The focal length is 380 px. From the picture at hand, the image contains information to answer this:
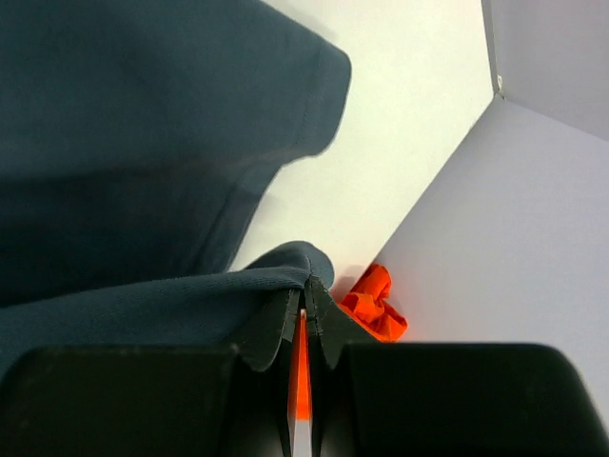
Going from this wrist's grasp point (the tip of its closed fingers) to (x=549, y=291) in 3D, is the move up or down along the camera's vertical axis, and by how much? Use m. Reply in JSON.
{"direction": "down", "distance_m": 0.045}

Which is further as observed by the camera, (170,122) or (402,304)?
(402,304)

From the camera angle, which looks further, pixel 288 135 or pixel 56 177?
pixel 288 135

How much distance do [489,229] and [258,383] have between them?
428mm

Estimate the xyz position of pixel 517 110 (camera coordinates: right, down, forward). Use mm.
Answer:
(245, -132, 421)

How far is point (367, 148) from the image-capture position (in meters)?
0.26

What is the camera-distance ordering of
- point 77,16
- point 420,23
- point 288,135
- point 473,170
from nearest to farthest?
1. point 77,16
2. point 288,135
3. point 420,23
4. point 473,170

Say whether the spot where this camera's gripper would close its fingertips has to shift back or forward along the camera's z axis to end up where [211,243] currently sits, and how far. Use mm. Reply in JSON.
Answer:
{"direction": "forward", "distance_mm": 41}

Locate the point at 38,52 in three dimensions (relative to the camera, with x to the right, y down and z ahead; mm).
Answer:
(-73, -48, 103)

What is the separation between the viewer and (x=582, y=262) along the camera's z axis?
0.37 meters

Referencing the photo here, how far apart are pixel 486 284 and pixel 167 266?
1.162 feet

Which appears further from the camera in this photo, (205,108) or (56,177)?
(205,108)

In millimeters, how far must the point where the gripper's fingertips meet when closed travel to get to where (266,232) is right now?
94

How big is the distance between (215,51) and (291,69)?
41mm

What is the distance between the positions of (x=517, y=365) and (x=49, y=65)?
131mm

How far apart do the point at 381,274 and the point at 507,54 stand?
24.9 cm

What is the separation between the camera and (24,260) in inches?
5.12

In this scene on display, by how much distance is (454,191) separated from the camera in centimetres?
44.0

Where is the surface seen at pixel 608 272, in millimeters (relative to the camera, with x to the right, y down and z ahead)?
(296, 44, 357)

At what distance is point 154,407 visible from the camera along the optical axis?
1.19 inches

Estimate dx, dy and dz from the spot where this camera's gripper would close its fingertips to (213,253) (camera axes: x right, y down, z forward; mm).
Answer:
(-46, -7, 47)

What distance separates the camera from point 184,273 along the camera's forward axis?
18.5 cm

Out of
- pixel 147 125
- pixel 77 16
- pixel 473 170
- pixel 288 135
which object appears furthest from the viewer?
pixel 473 170

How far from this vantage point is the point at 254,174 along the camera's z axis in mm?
192

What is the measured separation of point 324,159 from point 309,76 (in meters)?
0.07

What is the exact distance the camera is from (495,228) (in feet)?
1.35

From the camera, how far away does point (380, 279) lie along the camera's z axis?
418 millimetres
